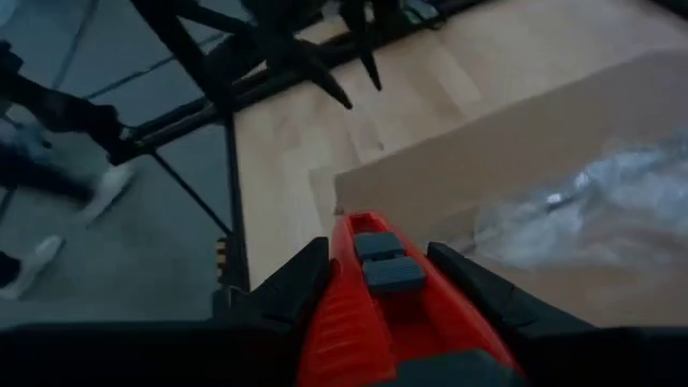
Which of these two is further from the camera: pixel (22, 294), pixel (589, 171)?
pixel (22, 294)
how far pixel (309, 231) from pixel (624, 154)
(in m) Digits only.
0.417
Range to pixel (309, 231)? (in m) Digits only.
0.503
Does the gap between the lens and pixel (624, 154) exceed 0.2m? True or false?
true
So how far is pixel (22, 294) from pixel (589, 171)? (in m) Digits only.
2.401
